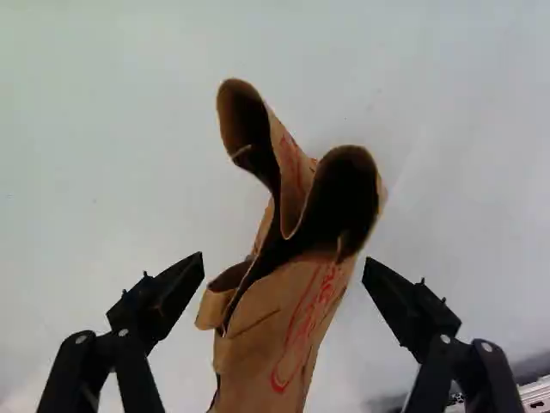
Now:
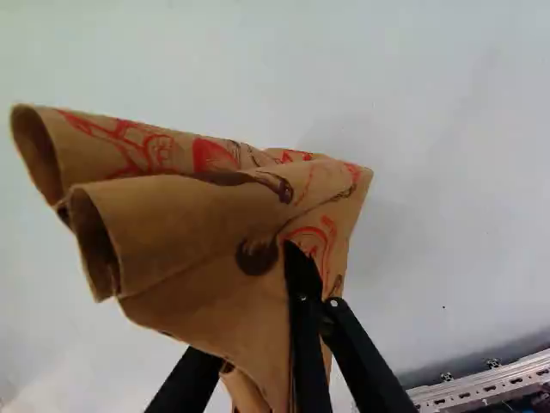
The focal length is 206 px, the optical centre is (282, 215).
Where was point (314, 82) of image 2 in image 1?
[309, 64]
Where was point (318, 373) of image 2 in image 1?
on the gripper
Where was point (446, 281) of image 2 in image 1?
[459, 293]
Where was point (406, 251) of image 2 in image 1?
[415, 260]
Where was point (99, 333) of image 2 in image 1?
hidden
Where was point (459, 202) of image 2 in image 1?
[476, 204]
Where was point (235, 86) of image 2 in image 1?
[218, 70]
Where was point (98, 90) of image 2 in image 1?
[65, 79]
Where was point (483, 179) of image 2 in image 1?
[503, 177]
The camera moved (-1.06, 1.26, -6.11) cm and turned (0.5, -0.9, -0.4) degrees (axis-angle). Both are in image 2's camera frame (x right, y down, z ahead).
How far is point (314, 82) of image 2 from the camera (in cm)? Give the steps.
Match in image 1: (309, 64)
Lens distortion: small
Without the rotation = (309, 64) rotated by (-0.5, 0.9, 0.4) degrees = (313, 67)
Parallax in y = 67 - 82 = -15 px
Pixels from centre = 67 - 215 = -148 px
Depth = (focal length * move down - pixels from centre * move ahead) / parallax = (206 * 1.26 - (-148) * (-6.11)) / (-15) = (259.56 - 904.28) / (-15) = -644.72 / (-15) = 43.0 cm
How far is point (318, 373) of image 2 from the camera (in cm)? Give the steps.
Match in image 1: it moves with the camera, so can't triangulate
Estimated depth ≈ 8.7 cm
